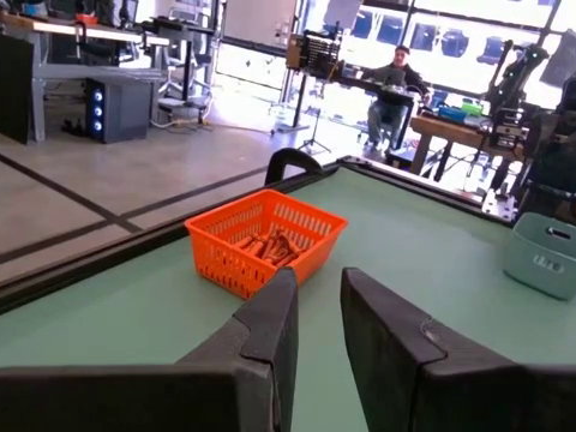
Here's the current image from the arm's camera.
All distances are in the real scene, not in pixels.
Tell me how far it is between the point at (x=142, y=187) and the point at (x=480, y=69).
Answer: Around 2.63 m
Which is closer: the point at (x=480, y=69), the point at (x=142, y=187)?
Answer: The point at (x=142, y=187)
How far does the point at (x=279, y=37) lie from the point of view of this shot?
Answer: Around 3.59 m
Work out how far the point at (x=168, y=36) is from the camera's viewpoint.
Answer: Around 3.42 m
Is the point at (x=11, y=19) farther from the camera than the point at (x=479, y=252), or is it the other way around?
Answer: The point at (x=11, y=19)
Work out how far the point at (x=11, y=19) is from the point at (x=138, y=185).
Answer: Around 1.31 m
